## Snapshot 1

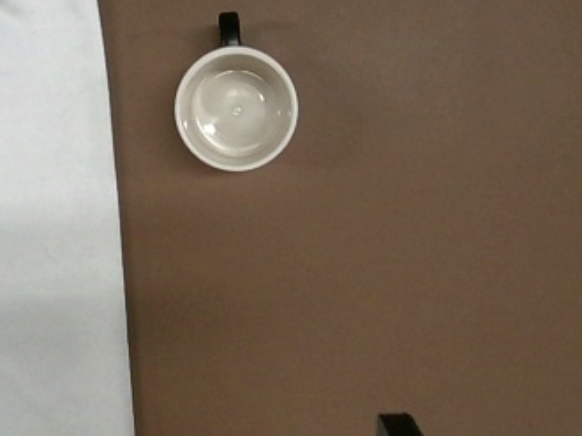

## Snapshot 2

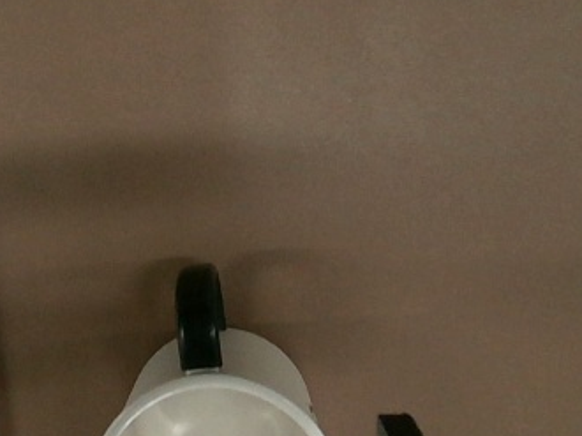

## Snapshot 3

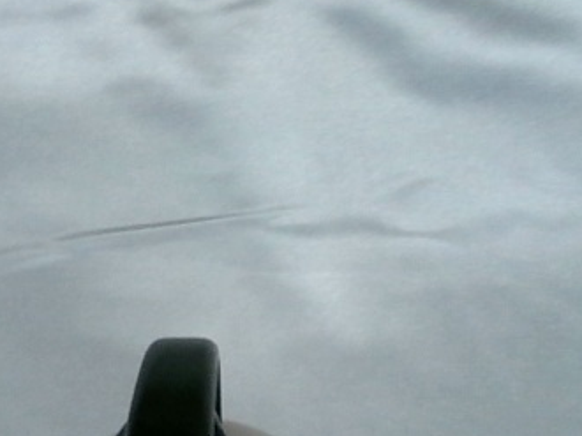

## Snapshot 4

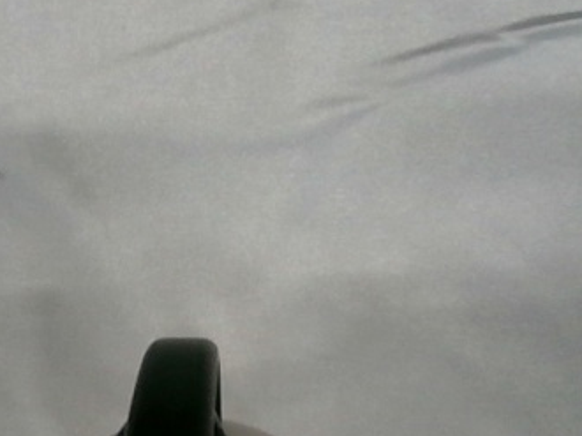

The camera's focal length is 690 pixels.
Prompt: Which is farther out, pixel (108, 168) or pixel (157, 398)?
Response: Pixel (108, 168).

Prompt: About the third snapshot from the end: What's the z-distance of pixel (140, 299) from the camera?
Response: 33.1cm.

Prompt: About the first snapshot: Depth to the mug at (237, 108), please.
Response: 59.6cm.

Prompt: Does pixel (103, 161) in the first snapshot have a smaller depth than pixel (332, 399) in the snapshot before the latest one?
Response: No.

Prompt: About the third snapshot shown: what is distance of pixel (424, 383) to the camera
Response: 28.4cm.

